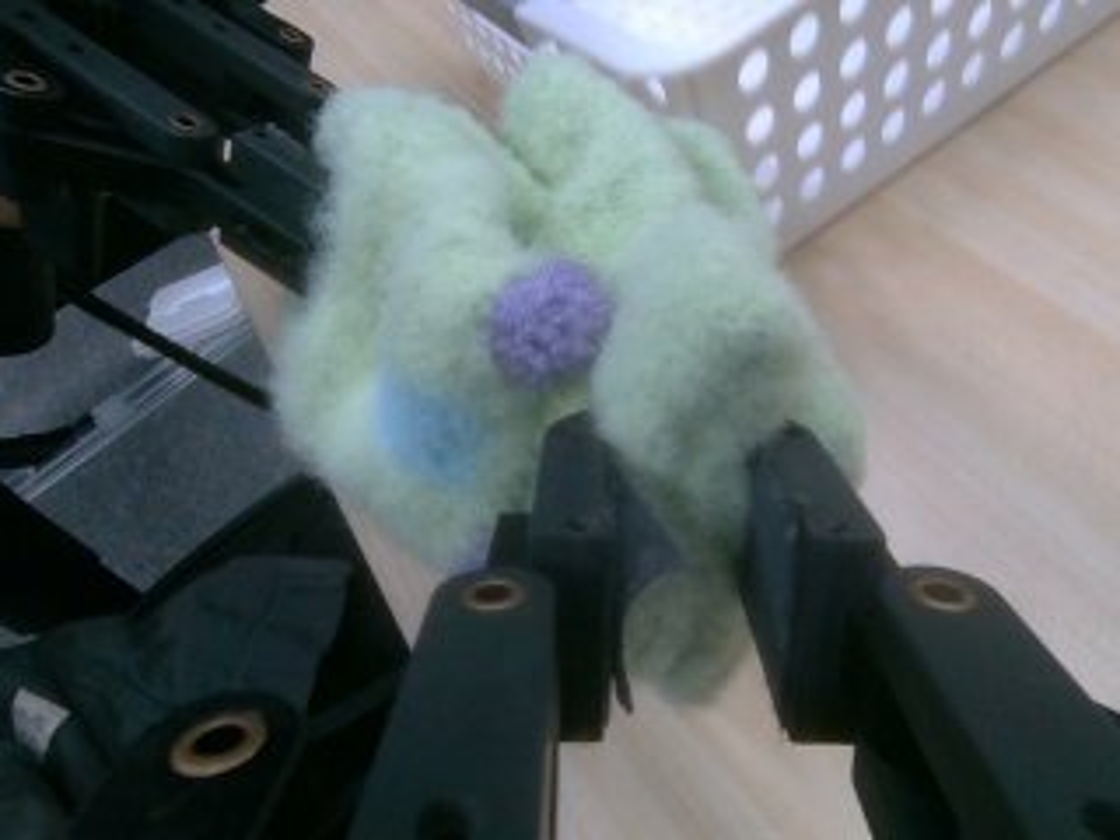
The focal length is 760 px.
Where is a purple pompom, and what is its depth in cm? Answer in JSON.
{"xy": [551, 323], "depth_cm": 9.4}
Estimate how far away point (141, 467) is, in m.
1.21
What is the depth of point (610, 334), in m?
0.10
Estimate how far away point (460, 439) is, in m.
0.10
